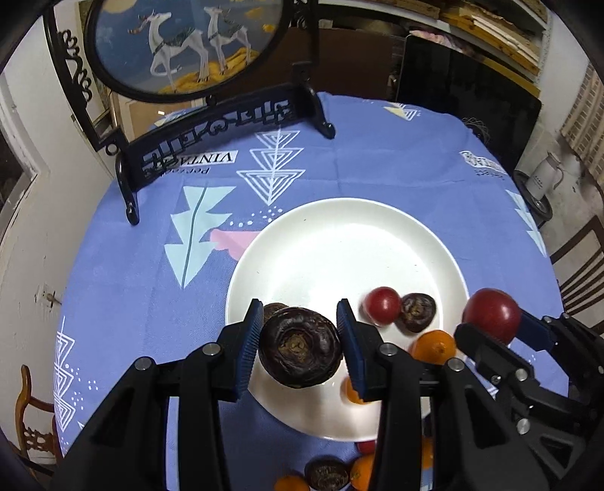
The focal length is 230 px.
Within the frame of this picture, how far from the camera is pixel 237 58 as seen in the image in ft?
0.840

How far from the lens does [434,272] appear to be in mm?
240

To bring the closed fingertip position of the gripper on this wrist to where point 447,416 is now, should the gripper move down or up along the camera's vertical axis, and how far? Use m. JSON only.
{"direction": "down", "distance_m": 0.016}

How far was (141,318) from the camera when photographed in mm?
225

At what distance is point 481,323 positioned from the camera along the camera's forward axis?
0.088 m

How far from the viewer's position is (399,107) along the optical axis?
476 mm

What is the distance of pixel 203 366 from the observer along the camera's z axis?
0.220 ft

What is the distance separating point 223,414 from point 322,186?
31.4 cm

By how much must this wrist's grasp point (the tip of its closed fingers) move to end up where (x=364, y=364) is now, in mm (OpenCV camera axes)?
(23, 6, -58)

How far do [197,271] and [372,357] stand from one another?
237 mm

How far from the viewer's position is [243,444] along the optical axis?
6.40 inches

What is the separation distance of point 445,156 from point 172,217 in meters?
0.497

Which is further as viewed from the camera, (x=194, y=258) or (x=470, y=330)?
(x=194, y=258)

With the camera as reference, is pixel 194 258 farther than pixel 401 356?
Yes

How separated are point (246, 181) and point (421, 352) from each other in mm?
315

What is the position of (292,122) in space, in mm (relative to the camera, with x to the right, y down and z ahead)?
(-13, -255, 424)

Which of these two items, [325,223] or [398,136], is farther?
[398,136]

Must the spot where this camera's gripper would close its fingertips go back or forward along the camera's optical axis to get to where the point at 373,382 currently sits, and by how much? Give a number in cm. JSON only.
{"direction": "back", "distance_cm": 6.6}

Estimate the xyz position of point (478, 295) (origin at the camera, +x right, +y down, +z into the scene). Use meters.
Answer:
(0.098, 0.026, 0.097)

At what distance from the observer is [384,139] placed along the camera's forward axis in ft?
1.288

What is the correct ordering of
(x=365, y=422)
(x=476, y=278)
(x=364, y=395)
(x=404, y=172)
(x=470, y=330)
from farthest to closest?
1. (x=404, y=172)
2. (x=476, y=278)
3. (x=365, y=422)
4. (x=470, y=330)
5. (x=364, y=395)

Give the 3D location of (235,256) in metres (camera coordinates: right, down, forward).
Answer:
(-0.075, 0.009, 0.267)

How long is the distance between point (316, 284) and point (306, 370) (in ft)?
0.497

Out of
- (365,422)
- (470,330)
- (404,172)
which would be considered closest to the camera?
(470,330)

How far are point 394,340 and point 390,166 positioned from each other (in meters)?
0.277

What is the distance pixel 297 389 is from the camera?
188mm

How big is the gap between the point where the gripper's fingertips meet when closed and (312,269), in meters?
0.123
